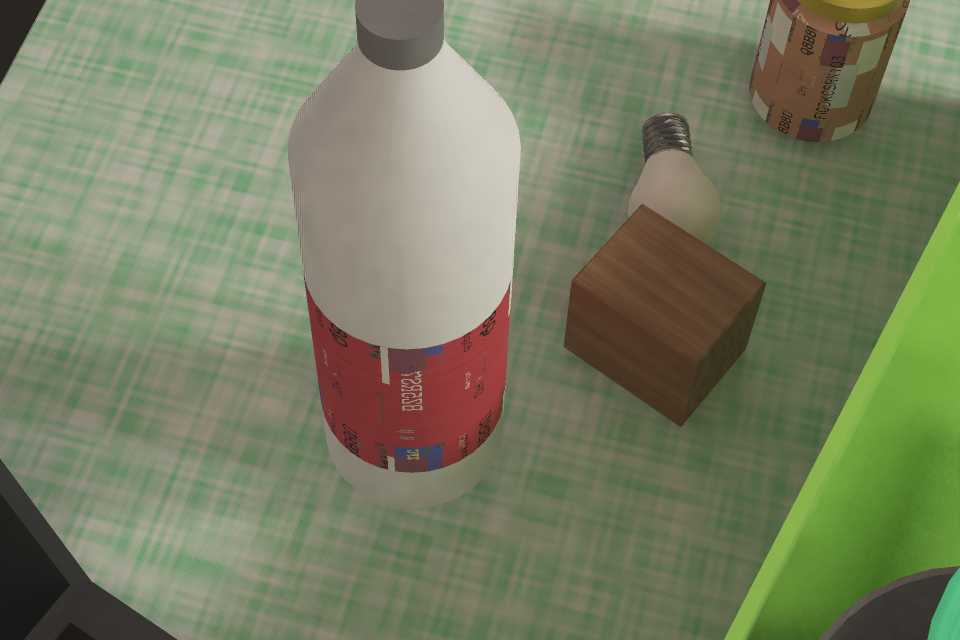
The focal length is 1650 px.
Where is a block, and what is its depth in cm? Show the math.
Pixel: (661, 313)
Edges: (613, 380), (706, 245)
Apparent size = √((706 − 613)² + (380 − 245)²) = 164 px
Actual size ≈ 8.4 cm
Depth = focal length × actual size / apparent size = 1650 × 8.4 / 164 = 84.5 cm
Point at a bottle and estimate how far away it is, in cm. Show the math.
Pixel: (407, 256)
Edges: (301, 254), (513, 254)
Apparent size = 513 − 301 = 212 px
Actual size ≈ 8.4 cm
Depth = focal length × actual size / apparent size = 1650 × 8.4 / 212 = 65.4 cm
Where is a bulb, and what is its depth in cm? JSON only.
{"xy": [675, 179], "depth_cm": 84.5}
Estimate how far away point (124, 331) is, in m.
0.85
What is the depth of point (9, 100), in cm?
92.4
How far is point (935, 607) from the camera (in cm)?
71.3
